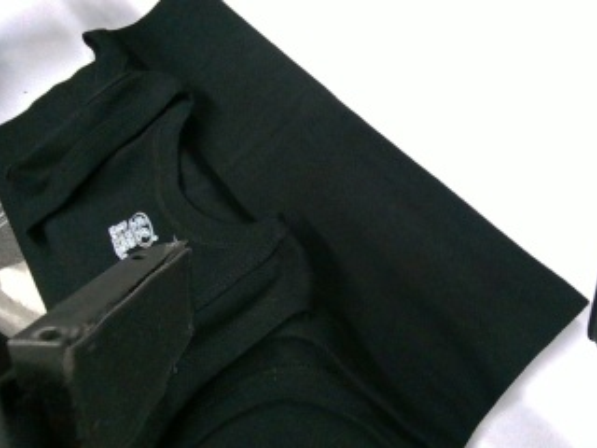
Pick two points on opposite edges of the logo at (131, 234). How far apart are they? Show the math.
Real span ≈ 2.4 cm
Edge pixels: (113, 243), (152, 225)
Apparent span = √((152 − 113)² + (243 − 225)²) = 43 px
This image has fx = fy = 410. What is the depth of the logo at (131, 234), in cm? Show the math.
Depth = focal length × real span ÷ apparent span = 410 × 2.4 ÷ 43 = 22.9 cm
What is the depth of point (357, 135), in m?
0.24
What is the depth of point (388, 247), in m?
0.20
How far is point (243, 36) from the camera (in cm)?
29.2
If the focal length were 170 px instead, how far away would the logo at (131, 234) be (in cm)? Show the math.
Depth = focal length × real span ÷ apparent span = 170 × 2.4 ÷ 43 = 9.5 cm
